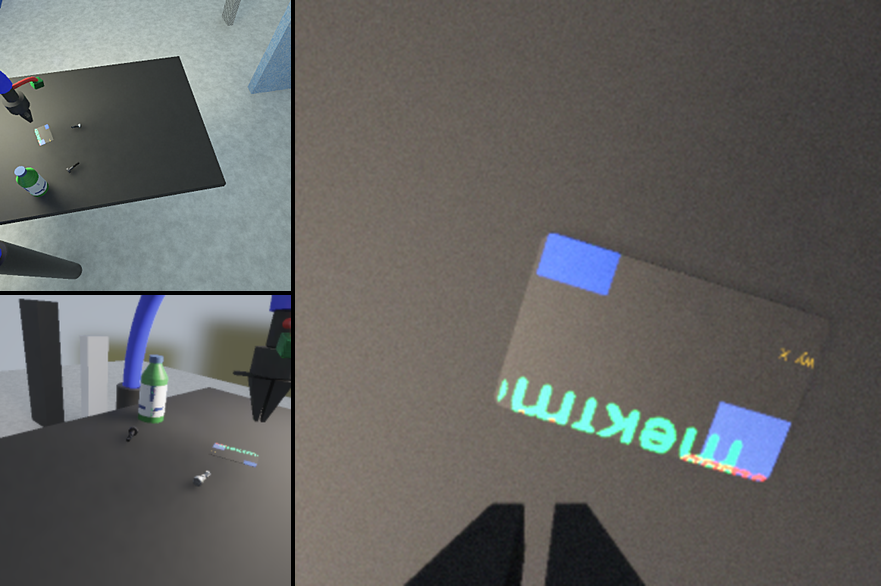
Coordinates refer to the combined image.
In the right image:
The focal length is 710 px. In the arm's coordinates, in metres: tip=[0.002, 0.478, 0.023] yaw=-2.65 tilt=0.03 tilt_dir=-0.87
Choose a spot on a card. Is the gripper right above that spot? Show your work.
Card: at (658, 357)
Going straight down, the gripper lands at: (559, 385)
Offset right in the image ≈ 0.028 m
Offset up in the image ≈ 0.009 m
Image right, in the arm's axes = (cos(yaw), sin(yaw)) = (cos(-2.65), sin(-2.65)) = (-0.882, -0.472)
Image up, in the arm's axes = (-sin(yaw), cos(yaw)) = (0.472, -0.882)
Move = offset right * image right + offset up * image up = 0.028 * (-0.882, -0.472) + 0.009 * (0.472, -0.882) = (-0.020, -0.021) m
New position = tip + move = (0.002, 0.478) + (-0.020, -0.021) = (-0.018, 0.457) m
Length of the move = sqrt((-0.020)^2 + (-0.021)^2) = 0.029 m
Lined up (within 0.02 m)? 0.029 >= 0.02, so no
